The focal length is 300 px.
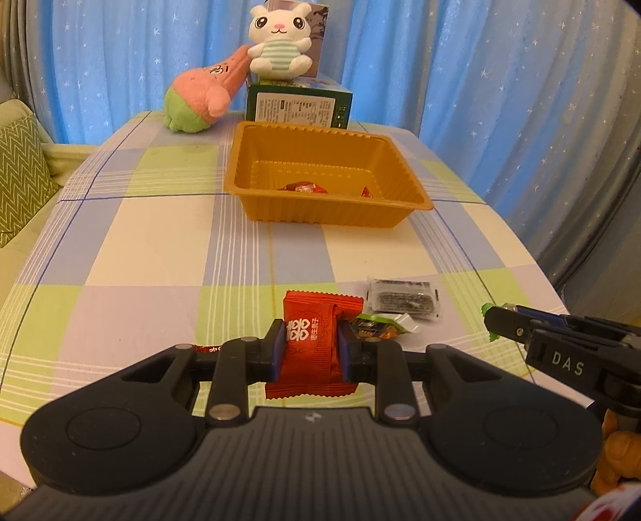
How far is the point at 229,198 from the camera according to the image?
16.61 inches

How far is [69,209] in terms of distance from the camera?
1.131 ft

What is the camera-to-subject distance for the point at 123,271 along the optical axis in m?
0.293

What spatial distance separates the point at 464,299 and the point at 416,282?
8.5 cm

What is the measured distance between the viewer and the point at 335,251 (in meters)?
0.375

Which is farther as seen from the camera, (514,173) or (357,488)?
(514,173)

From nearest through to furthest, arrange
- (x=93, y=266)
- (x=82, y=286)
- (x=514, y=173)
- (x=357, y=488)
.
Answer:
(x=357, y=488)
(x=82, y=286)
(x=93, y=266)
(x=514, y=173)

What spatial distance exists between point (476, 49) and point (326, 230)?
81.2cm

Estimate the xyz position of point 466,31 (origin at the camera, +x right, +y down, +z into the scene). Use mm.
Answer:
(456, -658, 616)

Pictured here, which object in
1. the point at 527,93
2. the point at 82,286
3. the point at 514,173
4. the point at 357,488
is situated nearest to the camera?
the point at 357,488

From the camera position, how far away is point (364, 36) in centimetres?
69.7

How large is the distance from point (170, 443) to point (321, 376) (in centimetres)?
9.3

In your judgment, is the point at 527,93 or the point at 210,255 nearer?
the point at 210,255

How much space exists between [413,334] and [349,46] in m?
0.780

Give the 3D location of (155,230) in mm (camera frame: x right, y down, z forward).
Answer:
(-204, -30, 349)

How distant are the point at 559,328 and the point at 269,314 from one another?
0.821ft

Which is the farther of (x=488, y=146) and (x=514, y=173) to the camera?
(x=514, y=173)

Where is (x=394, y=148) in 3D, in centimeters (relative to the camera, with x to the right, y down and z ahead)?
(14.0, -18.2, 48.2)

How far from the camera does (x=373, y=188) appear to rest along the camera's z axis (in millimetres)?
499

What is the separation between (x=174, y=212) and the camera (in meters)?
0.380

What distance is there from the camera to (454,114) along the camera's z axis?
2.729ft

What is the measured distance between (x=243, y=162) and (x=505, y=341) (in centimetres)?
42.9

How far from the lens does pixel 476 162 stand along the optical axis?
87.3cm
